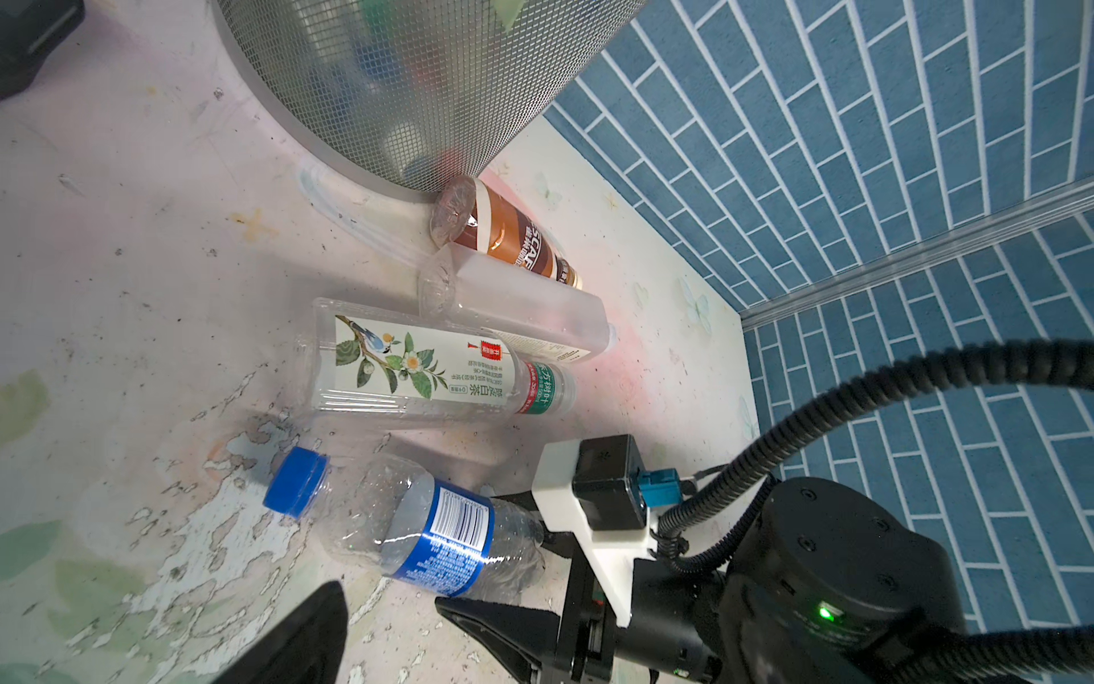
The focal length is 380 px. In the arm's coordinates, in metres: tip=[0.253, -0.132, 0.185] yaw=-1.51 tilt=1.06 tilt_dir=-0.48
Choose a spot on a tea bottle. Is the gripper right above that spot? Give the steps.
Tea bottle: at (414, 366)
Spot straight below the gripper: (311, 567)
Error right in the picture ≈ 0.017 m
Error up in the picture ≈ 0.097 m
Picture right, in the arm's axes = (cos(yaw), sin(yaw)) = (cos(-1.51), sin(-1.51)) = (0.061, -0.998)
Picture up, in the arm's axes = (-sin(yaw), cos(yaw)) = (0.998, 0.061)
Move = error right * picture right + error up * picture up = 0.017 * (0.061, -0.998) + 0.097 * (0.998, 0.061) = (0.098, -0.011) m
Goal = tip + move = (0.253, -0.132) + (0.098, -0.011) = (0.351, -0.143) m
Distance to move = sqrt(0.098^2 + (-0.011)^2) = 0.099 m
Lined up (within 0.02 m)? 0.099 >= 0.02, so no
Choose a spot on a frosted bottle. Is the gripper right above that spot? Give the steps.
Frosted bottle: at (520, 302)
Spot straight below the gripper: (311, 567)
Error right in the picture ≈ 0.101 m
Error up in the picture ≈ 0.173 m
Picture right, in the arm's axes = (cos(yaw), sin(yaw)) = (cos(-1.51), sin(-1.51)) = (0.061, -0.998)
Picture up, in the arm's axes = (-sin(yaw), cos(yaw)) = (0.998, 0.061)
Move = error right * picture right + error up * picture up = 0.101 * (0.061, -0.998) + 0.173 * (0.998, 0.061) = (0.179, -0.090) m
Goal = tip + move = (0.253, -0.132) + (0.179, -0.090) = (0.432, -0.222) m
Distance to move = sqrt(0.179^2 + (-0.090)^2) = 0.200 m
Lined up (within 0.02 m)? 0.200 >= 0.02, so no
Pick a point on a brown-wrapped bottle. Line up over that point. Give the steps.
Brown-wrapped bottle: at (502, 237)
Spot straight below the gripper: (311, 567)
Error right in the picture ≈ 0.078 m
Error up in the picture ≈ 0.220 m
Picture right, in the arm's axes = (cos(yaw), sin(yaw)) = (cos(-1.51), sin(-1.51)) = (0.061, -0.998)
Picture up, in the arm's axes = (-sin(yaw), cos(yaw)) = (0.998, 0.061)
Move = error right * picture right + error up * picture up = 0.078 * (0.061, -0.998) + 0.220 * (0.998, 0.061) = (0.224, -0.064) m
Goal = tip + move = (0.253, -0.132) + (0.224, -0.064) = (0.477, -0.196) m
Distance to move = sqrt(0.224^2 + (-0.064)^2) = 0.233 m
Lined up to begin with (within 0.02 m)? 0.233 >= 0.02, so no
